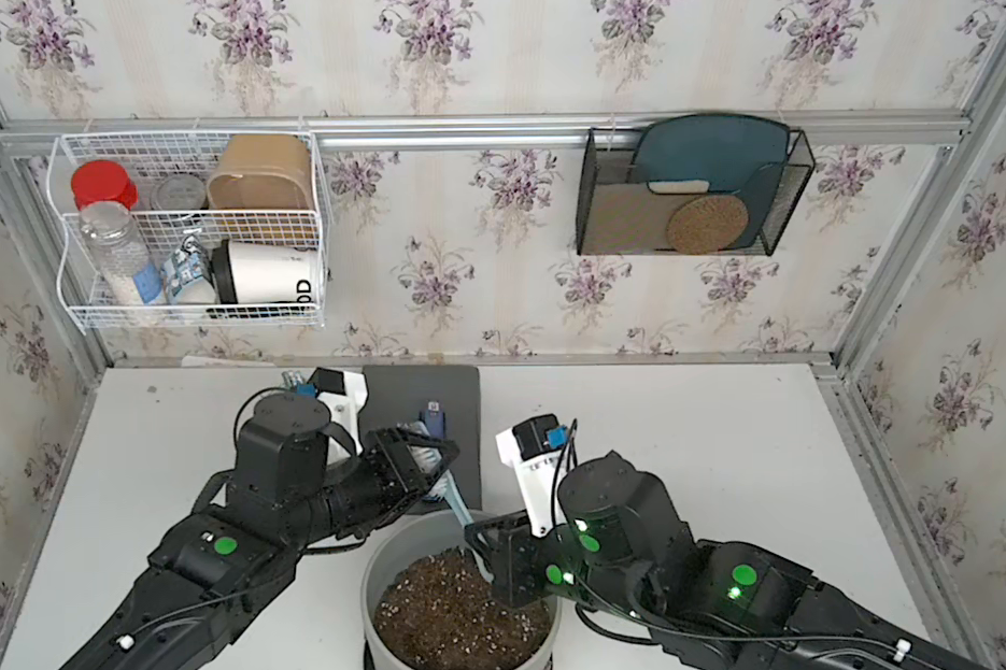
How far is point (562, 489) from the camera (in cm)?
54.4
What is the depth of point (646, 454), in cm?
111.9
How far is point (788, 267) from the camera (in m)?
1.165
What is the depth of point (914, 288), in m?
1.128
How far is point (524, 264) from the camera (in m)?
1.147
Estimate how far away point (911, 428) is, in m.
1.133
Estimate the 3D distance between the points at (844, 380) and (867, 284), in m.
0.173
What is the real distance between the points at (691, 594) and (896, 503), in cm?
74.7
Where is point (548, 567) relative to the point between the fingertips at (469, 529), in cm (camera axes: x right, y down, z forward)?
5.8, 1.6, -10.6
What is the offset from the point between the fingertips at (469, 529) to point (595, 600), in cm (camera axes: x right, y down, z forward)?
8.9, 3.6, -13.4
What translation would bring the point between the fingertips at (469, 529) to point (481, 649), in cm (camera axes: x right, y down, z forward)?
1.5, 13.8, 10.8
